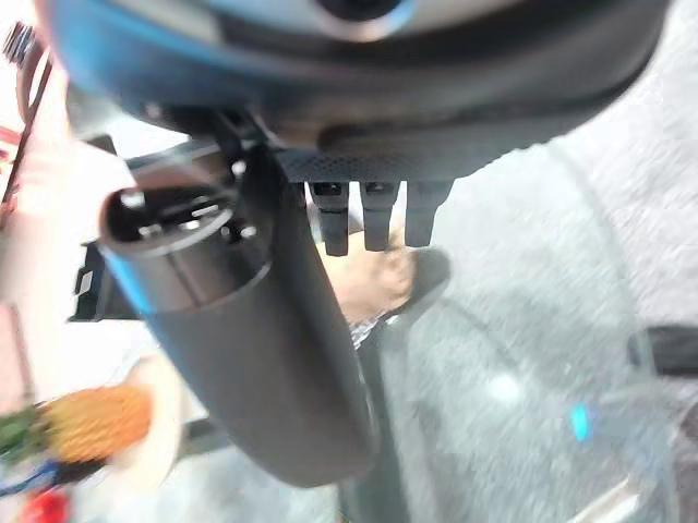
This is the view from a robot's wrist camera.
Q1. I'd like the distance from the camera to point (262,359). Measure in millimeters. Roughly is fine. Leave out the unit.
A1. 65

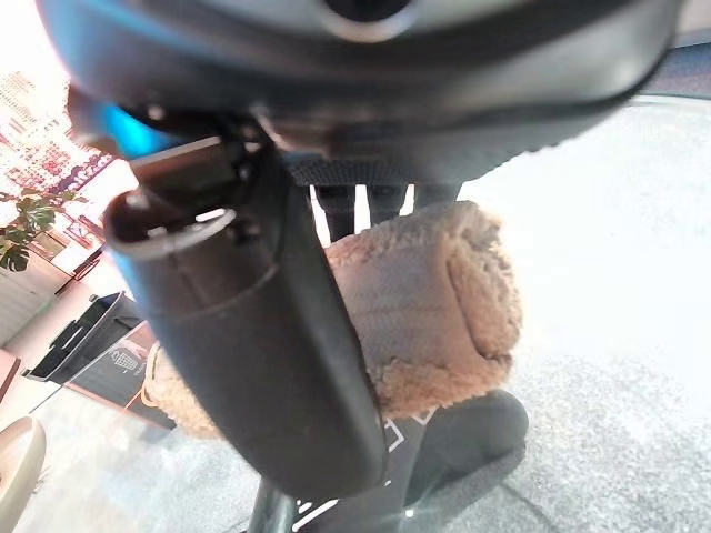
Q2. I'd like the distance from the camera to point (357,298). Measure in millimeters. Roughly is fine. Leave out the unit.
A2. 93

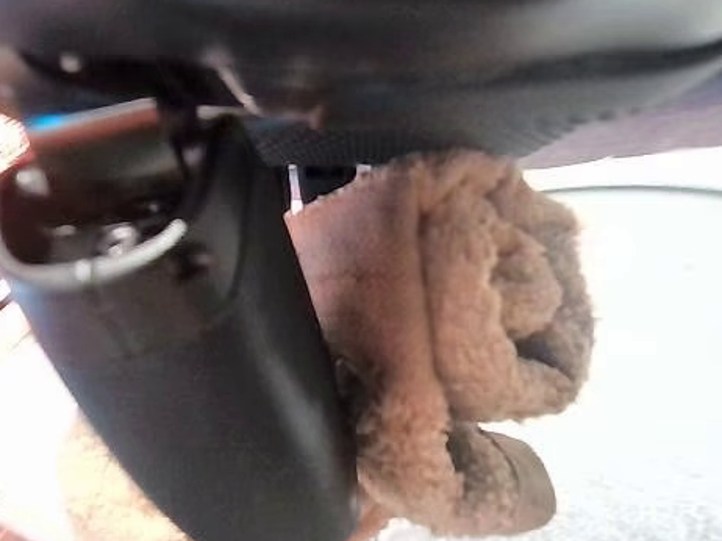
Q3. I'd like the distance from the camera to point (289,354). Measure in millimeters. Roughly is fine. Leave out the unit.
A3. 66

